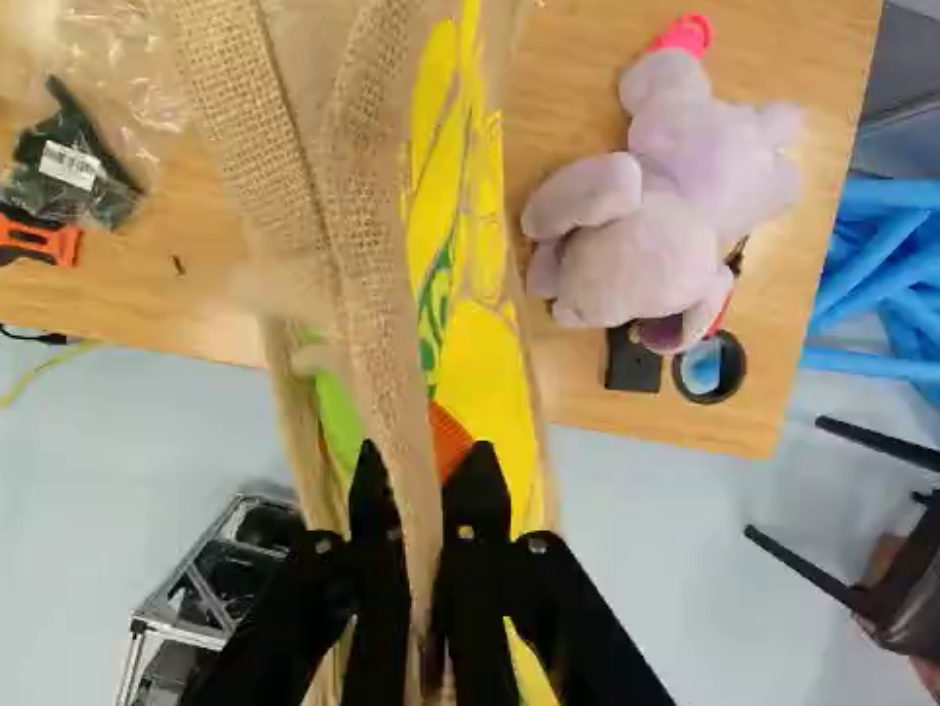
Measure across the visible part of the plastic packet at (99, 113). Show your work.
Real size ≈ 15.1 cm
Edge pixels: (31, 85), (168, 143)
Size in pixels = √((168 - 31)² + (143 - 85)²) = 149 px
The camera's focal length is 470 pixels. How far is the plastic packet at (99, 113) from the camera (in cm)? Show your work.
Depth = focal length · real size / size in pixels = 470 · 15.1 / 149 = 47.6 cm
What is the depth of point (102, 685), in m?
1.295
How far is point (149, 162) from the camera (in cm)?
49.8
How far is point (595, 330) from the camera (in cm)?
55.5
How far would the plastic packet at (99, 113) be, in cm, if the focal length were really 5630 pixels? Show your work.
Depth = focal length · real size / size in pixels = 5630 · 15.1 / 149 = 570.6 cm
